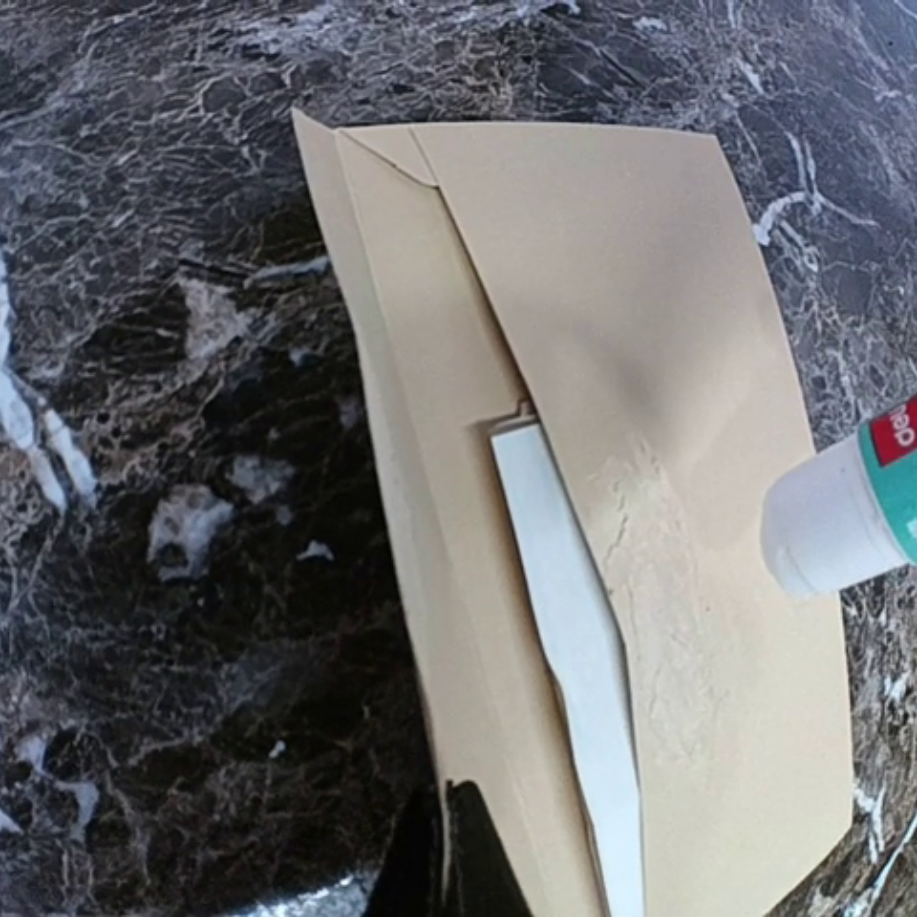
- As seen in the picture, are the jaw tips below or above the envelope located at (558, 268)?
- Below.
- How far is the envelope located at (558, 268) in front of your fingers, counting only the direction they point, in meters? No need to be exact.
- Approximately 0.08 m.
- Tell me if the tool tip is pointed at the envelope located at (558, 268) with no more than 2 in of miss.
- no
